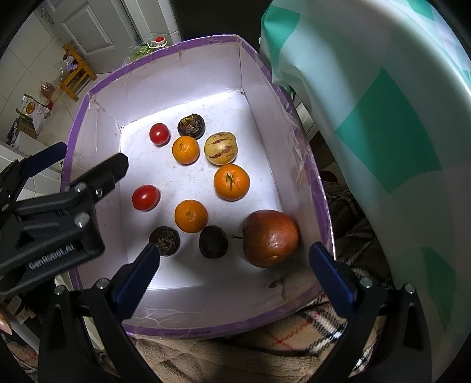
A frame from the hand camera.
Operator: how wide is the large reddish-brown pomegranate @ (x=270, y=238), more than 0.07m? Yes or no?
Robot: No
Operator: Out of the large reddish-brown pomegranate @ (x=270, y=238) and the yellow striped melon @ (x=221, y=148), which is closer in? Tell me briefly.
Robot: Should be the large reddish-brown pomegranate.
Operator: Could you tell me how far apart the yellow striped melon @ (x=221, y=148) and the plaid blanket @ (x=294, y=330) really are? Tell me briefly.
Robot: roughly 0.209m
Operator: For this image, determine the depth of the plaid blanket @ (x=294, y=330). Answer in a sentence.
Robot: It's about 0.123m away.
